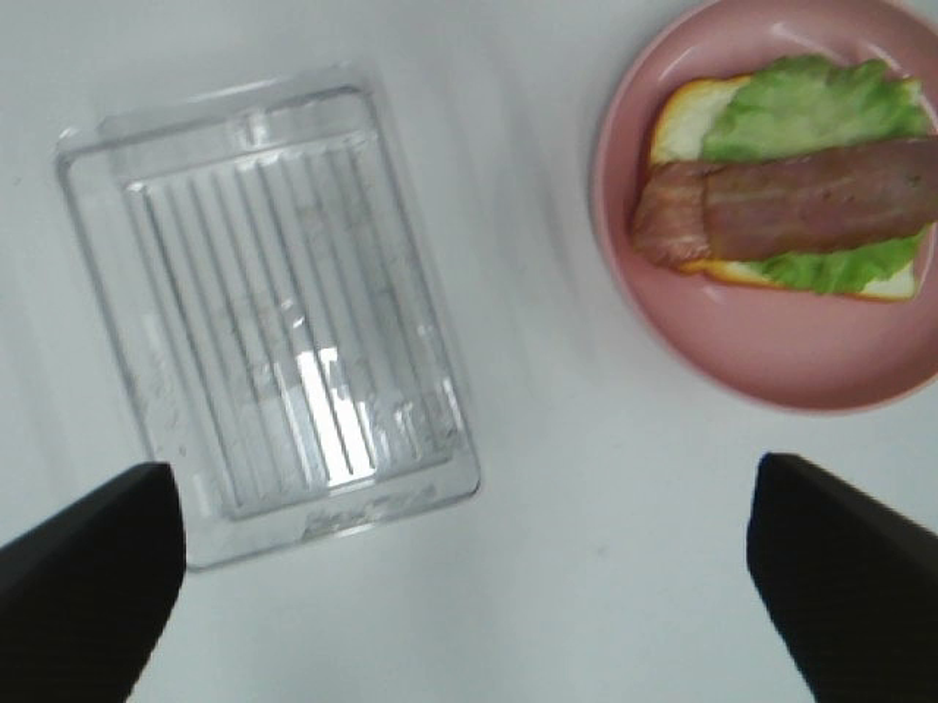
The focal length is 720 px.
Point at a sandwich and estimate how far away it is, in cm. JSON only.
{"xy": [793, 169], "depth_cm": 33.6}
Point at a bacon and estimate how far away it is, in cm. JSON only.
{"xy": [825, 201], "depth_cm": 33.7}
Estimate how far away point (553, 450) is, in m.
0.364
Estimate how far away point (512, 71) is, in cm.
36.1
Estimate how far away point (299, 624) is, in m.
0.355
